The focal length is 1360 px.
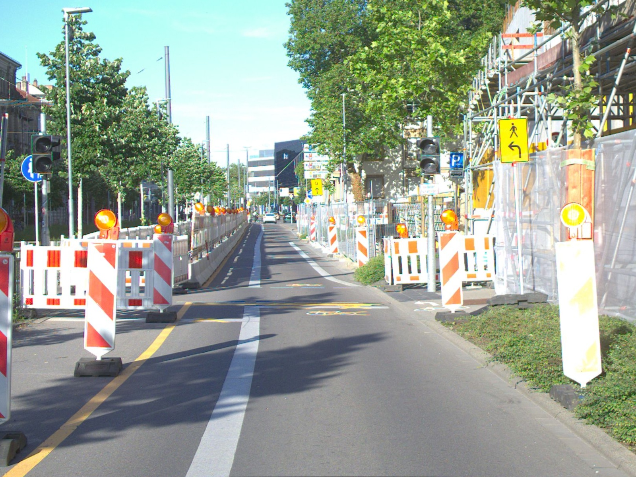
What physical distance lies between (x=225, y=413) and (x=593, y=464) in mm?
3153

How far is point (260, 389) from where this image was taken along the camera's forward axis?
1199 centimetres

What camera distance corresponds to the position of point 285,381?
12474mm

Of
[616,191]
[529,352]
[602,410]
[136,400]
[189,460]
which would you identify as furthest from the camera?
[616,191]

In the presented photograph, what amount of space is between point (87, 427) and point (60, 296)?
10.6 meters

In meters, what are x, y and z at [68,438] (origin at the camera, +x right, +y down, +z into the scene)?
(-1.71, 1.36, 9.34)

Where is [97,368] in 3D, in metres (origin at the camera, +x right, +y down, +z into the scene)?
(-2.09, 1.23, 12.98)

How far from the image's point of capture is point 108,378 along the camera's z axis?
42.2ft

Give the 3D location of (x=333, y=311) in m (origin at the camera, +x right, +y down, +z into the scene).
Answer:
(0.24, 1.15, 21.41)

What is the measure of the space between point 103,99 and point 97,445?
2539 cm

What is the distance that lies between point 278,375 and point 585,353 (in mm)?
3475

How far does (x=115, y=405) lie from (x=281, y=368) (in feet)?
9.74

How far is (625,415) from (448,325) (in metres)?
9.20

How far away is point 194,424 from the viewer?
32.8 ft

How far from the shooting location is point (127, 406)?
10986 mm

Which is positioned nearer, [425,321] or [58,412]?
[58,412]

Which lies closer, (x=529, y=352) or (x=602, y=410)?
(x=602, y=410)

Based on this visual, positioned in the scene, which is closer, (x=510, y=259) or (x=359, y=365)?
(x=359, y=365)

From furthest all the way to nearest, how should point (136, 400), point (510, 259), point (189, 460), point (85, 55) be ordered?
point (85, 55), point (510, 259), point (136, 400), point (189, 460)

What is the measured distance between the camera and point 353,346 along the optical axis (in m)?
16.1

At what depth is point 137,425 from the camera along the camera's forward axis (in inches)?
389

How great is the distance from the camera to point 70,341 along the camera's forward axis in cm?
1639

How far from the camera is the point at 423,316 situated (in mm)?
20633
